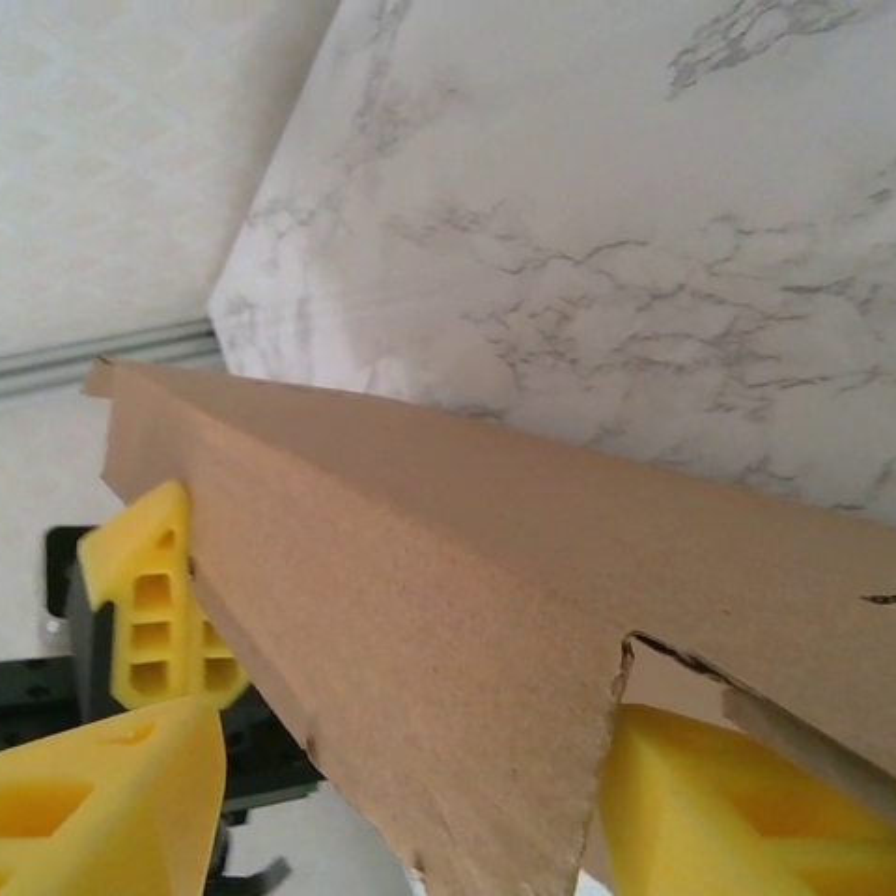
- What move do the gripper fingers need, in their own frame, to reach the paper box near (518, 560), in m? Round it.
- 0.01m right / 0.02m up / 0.01m forward.
